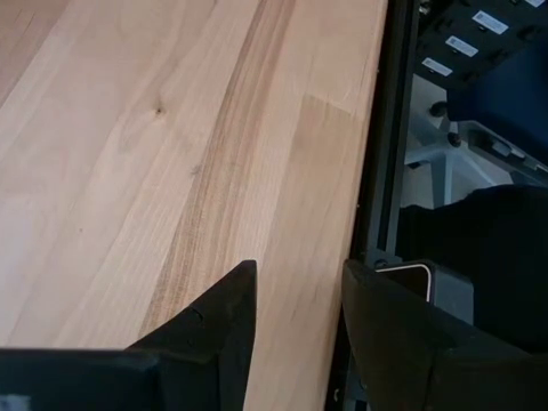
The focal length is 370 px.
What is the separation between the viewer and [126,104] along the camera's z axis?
0.617 feet

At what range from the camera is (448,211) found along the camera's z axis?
0.543m

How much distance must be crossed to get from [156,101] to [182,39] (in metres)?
0.045

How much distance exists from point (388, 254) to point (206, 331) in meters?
0.171

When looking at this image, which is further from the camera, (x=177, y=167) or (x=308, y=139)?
(x=308, y=139)

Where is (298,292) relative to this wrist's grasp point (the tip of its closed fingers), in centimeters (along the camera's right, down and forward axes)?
(0.6, 2.6, 8.5)

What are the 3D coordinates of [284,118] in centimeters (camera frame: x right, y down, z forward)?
(0.6, -5.3, 22.4)

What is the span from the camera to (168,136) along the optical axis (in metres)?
0.192

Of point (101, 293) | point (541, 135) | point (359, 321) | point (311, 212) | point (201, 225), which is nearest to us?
point (359, 321)

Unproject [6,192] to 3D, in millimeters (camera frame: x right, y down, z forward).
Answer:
(-116, -6, 155)

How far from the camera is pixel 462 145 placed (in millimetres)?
1190

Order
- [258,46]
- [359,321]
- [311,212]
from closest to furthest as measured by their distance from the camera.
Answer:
[359,321] → [311,212] → [258,46]

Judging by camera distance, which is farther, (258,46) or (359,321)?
(258,46)

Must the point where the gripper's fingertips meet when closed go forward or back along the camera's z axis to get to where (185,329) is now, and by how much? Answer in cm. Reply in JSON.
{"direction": "back", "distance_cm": 4.6}

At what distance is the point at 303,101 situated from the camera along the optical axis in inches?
9.20

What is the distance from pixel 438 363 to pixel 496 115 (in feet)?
2.878

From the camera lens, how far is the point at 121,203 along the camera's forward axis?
172 millimetres

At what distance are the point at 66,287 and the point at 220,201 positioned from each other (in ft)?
0.265

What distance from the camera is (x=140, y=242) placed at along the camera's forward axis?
0.560 feet

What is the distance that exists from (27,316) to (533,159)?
982mm

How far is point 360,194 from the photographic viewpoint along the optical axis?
23.5cm

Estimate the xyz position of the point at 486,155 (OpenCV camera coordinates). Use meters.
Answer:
(0.538, -0.126, 0.946)

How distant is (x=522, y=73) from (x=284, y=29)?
82.9cm

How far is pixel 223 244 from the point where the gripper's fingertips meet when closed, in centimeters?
8.3

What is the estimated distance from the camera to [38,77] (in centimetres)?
17.5

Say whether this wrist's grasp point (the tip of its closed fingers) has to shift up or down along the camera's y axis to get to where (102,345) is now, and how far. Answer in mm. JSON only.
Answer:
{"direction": "down", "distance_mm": 39}

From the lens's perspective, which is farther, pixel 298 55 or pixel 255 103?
pixel 298 55
